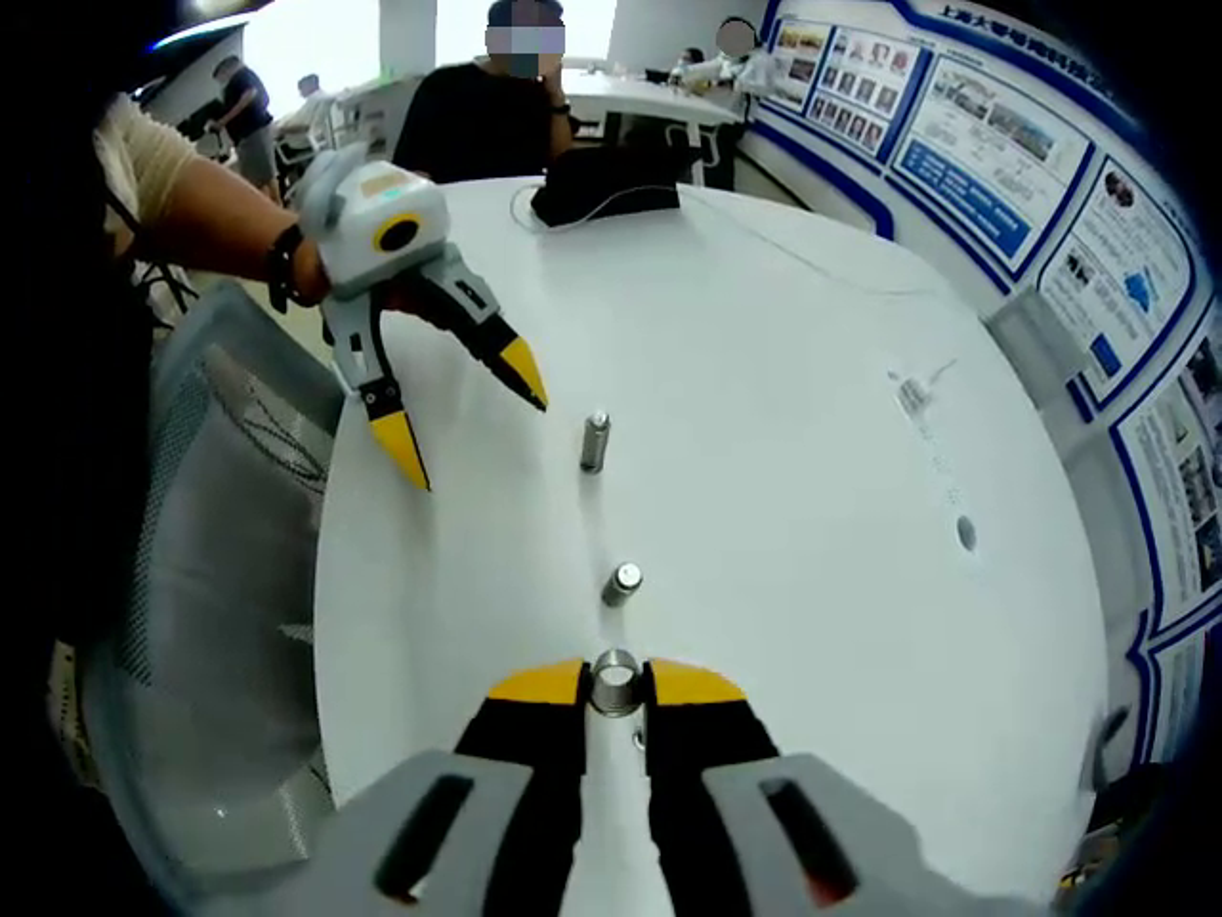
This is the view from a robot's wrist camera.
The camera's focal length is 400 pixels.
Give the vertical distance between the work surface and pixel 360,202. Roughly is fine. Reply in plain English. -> Measured up from the work surface, pixel 360,202 is at 18 centimeters.
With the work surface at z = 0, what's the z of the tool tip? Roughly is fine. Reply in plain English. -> To bring its tips level with the work surface, the hand must descend 12 centimeters.
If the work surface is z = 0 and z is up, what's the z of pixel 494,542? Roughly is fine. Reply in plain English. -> Pixel 494,542 is 0 centimeters above the work surface.
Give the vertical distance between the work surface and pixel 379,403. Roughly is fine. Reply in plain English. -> Pixel 379,403 is 8 centimeters above the work surface.
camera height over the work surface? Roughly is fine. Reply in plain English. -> The camera is 25 centimeters above the work surface.
